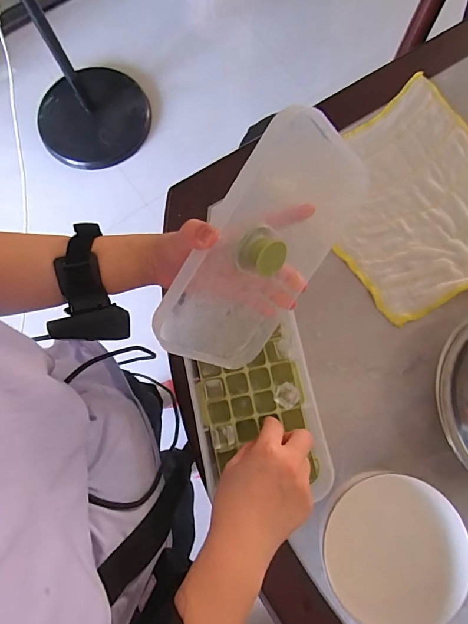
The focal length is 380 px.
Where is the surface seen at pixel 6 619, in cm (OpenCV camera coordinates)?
(-10.2, 13.8, 16.8)

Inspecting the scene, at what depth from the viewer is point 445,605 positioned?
317 mm

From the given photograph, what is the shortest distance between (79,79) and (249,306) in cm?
141.5

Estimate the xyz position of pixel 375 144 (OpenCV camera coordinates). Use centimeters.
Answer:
(18.1, -21.4, 47.9)

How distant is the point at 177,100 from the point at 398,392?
4.726ft

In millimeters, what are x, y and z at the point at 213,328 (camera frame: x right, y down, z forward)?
(-19, 15, 345)

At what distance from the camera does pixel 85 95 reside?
135.0cm

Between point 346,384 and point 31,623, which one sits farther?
point 346,384

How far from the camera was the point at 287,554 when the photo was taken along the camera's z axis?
0.390 m

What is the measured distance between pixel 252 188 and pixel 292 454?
21.6 centimetres

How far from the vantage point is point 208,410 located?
0.392 meters

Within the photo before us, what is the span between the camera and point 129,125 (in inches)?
53.73

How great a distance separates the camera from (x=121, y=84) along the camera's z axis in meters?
1.377

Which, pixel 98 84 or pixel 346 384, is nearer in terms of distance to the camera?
pixel 346 384

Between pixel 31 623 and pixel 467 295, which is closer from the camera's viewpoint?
pixel 31 623

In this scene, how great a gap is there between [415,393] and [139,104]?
1391 millimetres

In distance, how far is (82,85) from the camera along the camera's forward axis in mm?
1351

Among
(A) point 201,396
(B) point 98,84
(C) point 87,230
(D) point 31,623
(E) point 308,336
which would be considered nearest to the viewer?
(D) point 31,623

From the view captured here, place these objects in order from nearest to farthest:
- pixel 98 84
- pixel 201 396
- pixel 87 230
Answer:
pixel 87 230 → pixel 201 396 → pixel 98 84

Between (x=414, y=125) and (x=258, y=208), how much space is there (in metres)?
0.316

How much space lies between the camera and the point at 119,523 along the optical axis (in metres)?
0.312

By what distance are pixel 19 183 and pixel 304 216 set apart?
1453 mm

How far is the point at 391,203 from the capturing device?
1.513 ft
